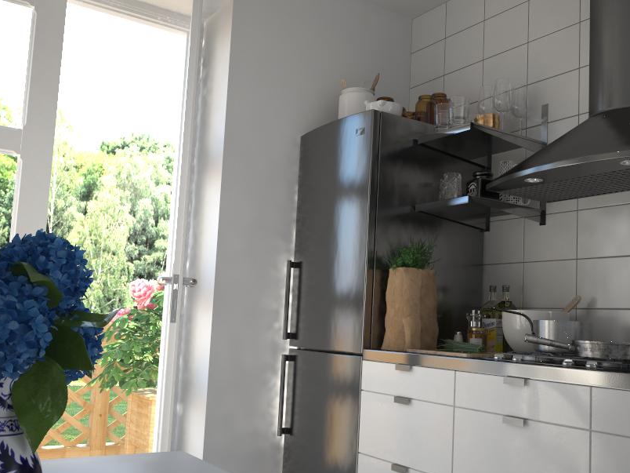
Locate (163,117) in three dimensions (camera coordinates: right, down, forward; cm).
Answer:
(-265, -208, 1235)

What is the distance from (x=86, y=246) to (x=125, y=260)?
0.66 metres

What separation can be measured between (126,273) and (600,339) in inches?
404

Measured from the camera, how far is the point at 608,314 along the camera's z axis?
2519 millimetres

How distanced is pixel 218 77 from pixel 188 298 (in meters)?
1.03

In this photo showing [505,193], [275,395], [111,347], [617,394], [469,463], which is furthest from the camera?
[111,347]

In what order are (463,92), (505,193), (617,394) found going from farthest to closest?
(463,92)
(505,193)
(617,394)

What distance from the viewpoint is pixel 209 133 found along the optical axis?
3.24 meters

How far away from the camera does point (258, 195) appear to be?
316 centimetres

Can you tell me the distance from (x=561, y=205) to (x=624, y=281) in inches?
16.7

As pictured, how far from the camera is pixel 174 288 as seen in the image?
2.69 meters

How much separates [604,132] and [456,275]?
0.98 m

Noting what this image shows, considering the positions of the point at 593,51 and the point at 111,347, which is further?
the point at 111,347

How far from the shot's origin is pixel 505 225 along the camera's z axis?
300 centimetres

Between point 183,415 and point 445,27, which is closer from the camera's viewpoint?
point 183,415

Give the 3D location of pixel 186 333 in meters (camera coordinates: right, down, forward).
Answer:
(-0.59, 0.45, 3.22)

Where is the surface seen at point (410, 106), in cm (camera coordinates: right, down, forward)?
(51, -69, 367)

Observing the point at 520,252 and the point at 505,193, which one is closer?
the point at 505,193

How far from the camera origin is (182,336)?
3.26m

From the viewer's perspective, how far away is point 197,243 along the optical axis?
3226mm

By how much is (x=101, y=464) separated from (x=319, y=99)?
8.00ft

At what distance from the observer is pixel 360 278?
9.02 feet

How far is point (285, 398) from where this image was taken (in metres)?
3.15
